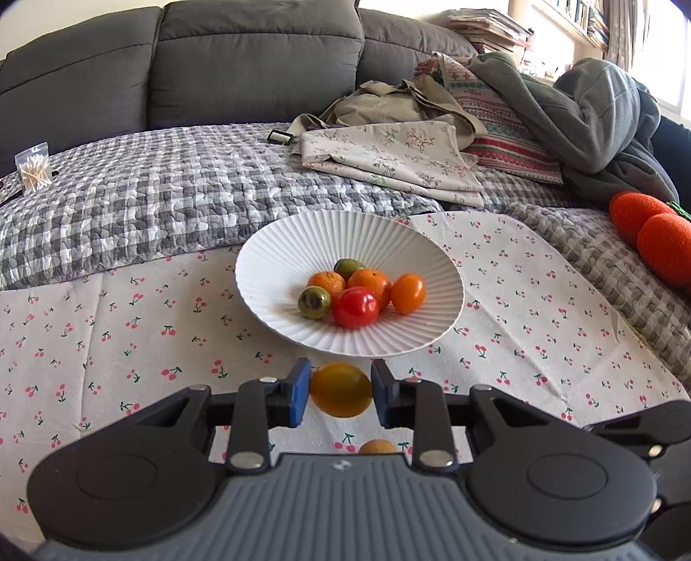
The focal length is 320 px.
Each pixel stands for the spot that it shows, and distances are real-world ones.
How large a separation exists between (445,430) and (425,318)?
0.21 m

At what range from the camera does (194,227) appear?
34.1 centimetres

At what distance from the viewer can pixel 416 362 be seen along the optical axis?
10.54 inches

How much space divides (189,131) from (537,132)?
77.8cm

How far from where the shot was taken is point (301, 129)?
0.66 m

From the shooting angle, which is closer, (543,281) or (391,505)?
(391,505)

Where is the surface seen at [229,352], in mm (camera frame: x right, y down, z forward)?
(-92, 52, 251)

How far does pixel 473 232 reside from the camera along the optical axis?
437mm

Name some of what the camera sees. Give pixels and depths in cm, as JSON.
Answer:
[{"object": "bag", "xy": [389, 150], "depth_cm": 55.6}, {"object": "grey checked quilt", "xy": [151, 195], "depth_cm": 33.7}, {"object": "white ribbed plate", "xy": [275, 259], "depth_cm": 31.5}, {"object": "yellow-orange tomato", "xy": [342, 398], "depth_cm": 13.5}, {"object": "red tomato", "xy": [355, 307], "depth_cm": 25.3}]

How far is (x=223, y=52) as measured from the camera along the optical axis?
619 mm

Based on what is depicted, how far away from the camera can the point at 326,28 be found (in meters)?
0.68

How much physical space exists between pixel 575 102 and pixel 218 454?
2.763 feet

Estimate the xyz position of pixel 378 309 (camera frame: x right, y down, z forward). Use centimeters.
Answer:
(3.3, 1.8, 28.2)

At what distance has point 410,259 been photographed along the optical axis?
0.34 m

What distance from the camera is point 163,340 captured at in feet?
0.82

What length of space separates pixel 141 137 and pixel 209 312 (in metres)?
0.57

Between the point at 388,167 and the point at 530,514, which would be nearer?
the point at 530,514
